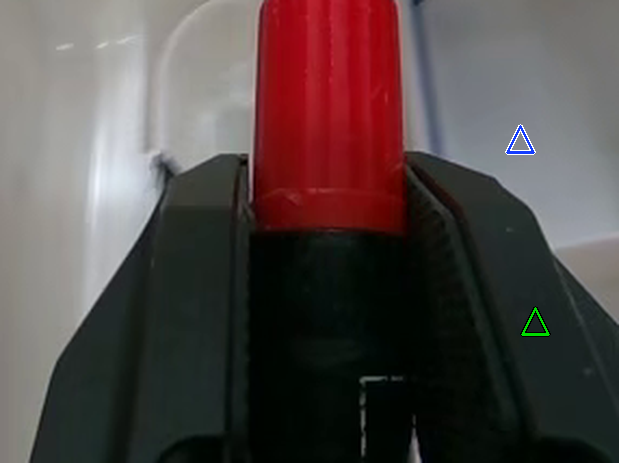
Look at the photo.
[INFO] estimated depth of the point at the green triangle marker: 7.0 cm
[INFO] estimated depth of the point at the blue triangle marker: 15.9 cm
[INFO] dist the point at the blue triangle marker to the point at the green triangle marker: 9.5 cm
